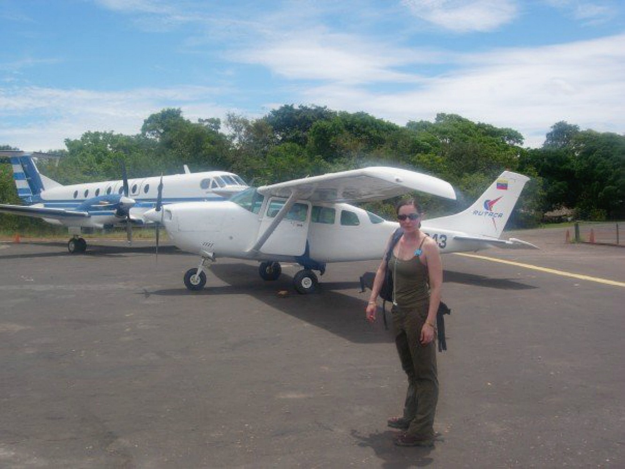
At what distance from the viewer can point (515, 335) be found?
29.8 ft

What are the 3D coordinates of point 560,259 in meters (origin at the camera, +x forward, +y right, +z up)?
(19.56, 7.77, -0.79)

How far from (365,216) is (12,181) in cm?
2901

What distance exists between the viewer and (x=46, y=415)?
5742 millimetres

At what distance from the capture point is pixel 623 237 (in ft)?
100

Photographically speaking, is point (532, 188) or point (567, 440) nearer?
point (567, 440)

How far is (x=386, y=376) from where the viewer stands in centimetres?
701

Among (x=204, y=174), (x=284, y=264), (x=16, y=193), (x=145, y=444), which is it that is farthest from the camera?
(x=16, y=193)

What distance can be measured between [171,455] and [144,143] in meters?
69.5

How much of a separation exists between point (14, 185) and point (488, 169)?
30.3 meters

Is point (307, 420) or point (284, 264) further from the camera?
point (284, 264)

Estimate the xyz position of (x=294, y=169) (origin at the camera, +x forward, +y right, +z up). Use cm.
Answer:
(3825, -109, 401)

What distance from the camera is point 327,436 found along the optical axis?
5227 mm

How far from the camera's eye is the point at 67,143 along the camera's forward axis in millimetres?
77938

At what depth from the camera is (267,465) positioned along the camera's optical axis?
466cm

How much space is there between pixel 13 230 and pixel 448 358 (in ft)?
104

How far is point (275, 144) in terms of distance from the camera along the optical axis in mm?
60062

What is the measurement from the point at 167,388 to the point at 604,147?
58655 mm

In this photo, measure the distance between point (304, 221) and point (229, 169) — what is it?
112 feet

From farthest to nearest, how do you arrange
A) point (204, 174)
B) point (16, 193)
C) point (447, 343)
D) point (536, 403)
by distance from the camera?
point (16, 193) > point (204, 174) > point (447, 343) > point (536, 403)

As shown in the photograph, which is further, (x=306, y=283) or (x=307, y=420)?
(x=306, y=283)

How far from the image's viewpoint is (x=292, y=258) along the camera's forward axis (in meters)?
13.4

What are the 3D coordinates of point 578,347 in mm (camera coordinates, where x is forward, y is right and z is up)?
(8320, 3547, -1502)
